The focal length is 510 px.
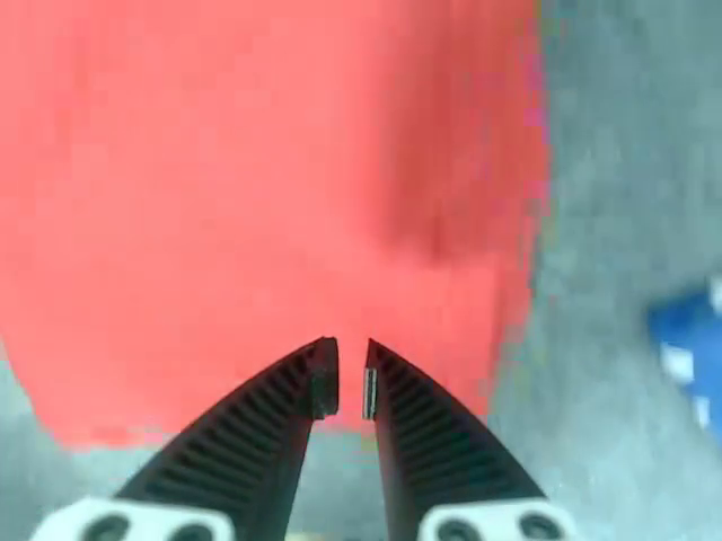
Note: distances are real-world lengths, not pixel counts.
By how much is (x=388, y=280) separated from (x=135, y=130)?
0.310 feet

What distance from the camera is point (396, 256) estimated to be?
0.18 m

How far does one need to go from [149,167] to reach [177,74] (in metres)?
0.03

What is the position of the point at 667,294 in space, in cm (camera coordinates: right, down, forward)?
(10.3, 0.8, 17.8)

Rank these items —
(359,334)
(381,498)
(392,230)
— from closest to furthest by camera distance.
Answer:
1. (392,230)
2. (359,334)
3. (381,498)

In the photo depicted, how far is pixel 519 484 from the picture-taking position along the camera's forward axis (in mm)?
84

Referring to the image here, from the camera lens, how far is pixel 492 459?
0.09 meters

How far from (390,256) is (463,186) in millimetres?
34

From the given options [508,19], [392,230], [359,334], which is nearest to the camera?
[508,19]

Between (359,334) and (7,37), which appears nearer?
(7,37)

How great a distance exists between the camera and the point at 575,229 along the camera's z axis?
6.59 inches

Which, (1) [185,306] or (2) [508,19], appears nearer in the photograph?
(2) [508,19]

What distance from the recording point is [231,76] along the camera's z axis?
0.15m

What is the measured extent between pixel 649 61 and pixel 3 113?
0.627 ft

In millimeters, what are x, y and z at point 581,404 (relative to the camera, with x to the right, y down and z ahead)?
(84, 53, 204)

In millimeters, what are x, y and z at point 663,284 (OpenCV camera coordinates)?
(101, 5, 177)

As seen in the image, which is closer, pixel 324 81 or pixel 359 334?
pixel 324 81

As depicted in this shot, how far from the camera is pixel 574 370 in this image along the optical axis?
0.644 feet

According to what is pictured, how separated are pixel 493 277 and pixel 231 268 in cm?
9.3

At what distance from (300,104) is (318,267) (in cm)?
5.6

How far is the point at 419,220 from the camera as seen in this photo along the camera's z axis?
16.8 centimetres

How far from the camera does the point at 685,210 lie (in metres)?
0.16

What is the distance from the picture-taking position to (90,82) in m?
0.15
